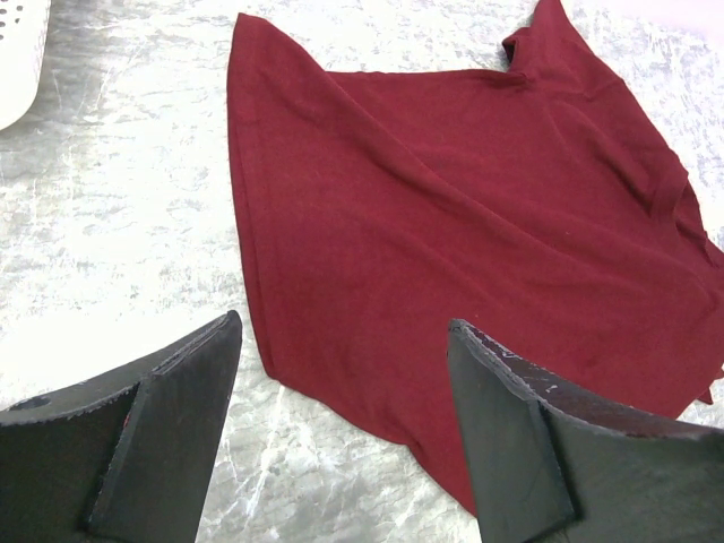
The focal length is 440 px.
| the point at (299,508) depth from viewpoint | 317 mm |
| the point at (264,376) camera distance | 334 mm |
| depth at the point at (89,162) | 332 mm |
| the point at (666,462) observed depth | 46 mm |
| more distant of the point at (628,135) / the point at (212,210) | The point at (628,135) |
